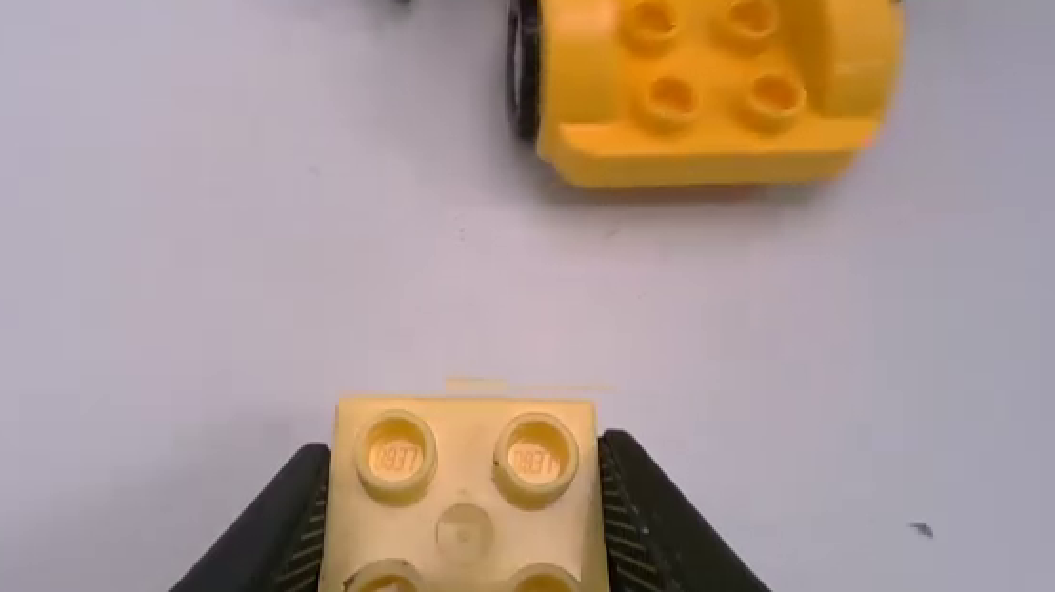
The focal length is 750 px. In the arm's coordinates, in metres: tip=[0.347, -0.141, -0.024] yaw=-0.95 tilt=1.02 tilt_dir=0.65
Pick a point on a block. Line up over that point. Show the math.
Block: pixel (463, 532)
Where the gripper would land: (465, 484)
Error right in the picture ≈ 0.001 m
Error up in the picture ≈ -0.007 m
Picture right, in the arm's axes = (cos(yaw), sin(yaw)) = (cos(-0.95), sin(-0.95)) = (0.582, -0.813)
Picture up, in the arm's axes = (-sin(yaw), cos(yaw)) = (0.813, 0.582)
Move = error right × picture right + error up × picture up = 0.001 × (0.582, -0.813) + (-0.007) × (0.813, 0.582) = (-0.005, -0.005) m
Goal = tip + move = (0.347, -0.141) + (-0.005, -0.005) = (0.342, -0.146) m
Length of the move = √((-0.005)² + (-0.005)²) = 0.007 m
Lined up before moving (within 0.02 m)? 0.007 < 0.02, so yes
